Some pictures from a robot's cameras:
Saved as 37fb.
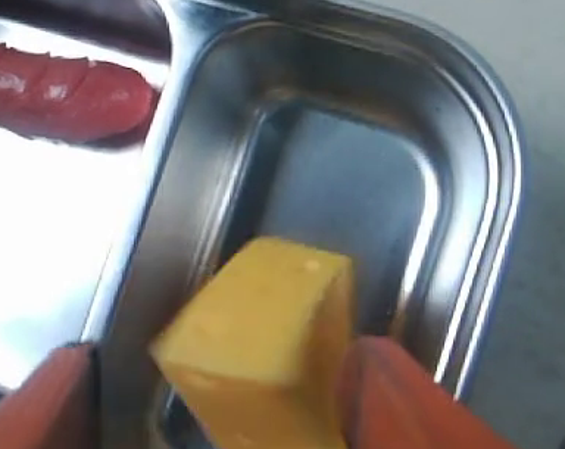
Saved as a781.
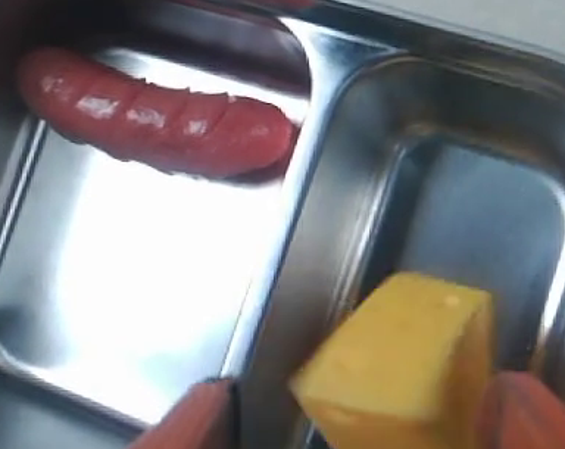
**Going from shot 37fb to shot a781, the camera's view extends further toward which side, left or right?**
left

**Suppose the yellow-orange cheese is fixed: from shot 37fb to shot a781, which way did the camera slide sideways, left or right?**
left

